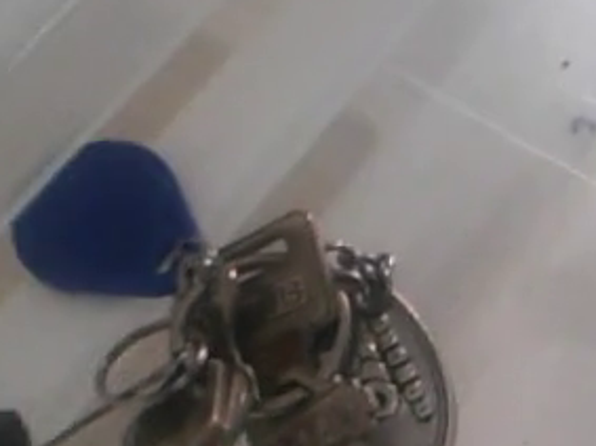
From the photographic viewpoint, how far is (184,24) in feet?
1.087

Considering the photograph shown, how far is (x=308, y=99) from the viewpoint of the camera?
1.001 ft

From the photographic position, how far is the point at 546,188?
272 millimetres

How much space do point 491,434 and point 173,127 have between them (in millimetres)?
134

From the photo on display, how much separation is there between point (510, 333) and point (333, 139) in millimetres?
78

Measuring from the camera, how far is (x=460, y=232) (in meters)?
0.272

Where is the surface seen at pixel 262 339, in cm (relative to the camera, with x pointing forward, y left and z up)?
(16.5, 0.6, -1.9)

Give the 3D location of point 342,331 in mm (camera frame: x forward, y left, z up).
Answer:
(163, -7, -17)

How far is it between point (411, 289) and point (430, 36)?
0.268ft

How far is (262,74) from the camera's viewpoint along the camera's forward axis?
12.36 inches

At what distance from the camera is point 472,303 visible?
0.261 m

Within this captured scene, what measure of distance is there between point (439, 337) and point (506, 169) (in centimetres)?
5.1

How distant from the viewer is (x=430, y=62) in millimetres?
301

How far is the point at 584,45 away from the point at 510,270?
73 mm

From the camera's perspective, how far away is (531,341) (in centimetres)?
25.3

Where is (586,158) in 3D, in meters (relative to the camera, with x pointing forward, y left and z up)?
(0.273, -0.077, 0.017)

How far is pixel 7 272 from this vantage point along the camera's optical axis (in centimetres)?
30.1

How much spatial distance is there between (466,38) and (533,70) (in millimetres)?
23
